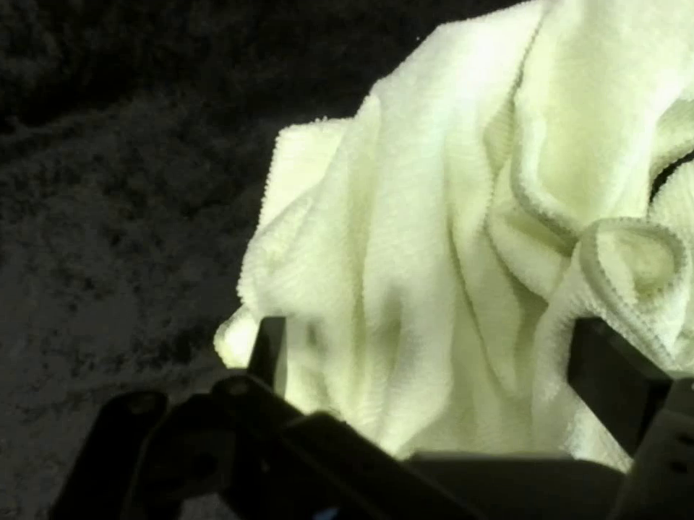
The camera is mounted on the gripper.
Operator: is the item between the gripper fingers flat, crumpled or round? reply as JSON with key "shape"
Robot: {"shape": "crumpled"}
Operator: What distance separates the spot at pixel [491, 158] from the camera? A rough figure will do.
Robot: 0.17 m.
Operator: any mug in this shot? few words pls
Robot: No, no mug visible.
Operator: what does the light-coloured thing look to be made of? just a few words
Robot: Soft, fuzzy fabric, like microfiber or terry
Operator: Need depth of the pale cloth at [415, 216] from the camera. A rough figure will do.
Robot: 0.16 m.
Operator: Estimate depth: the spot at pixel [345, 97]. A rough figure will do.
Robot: 0.20 m.
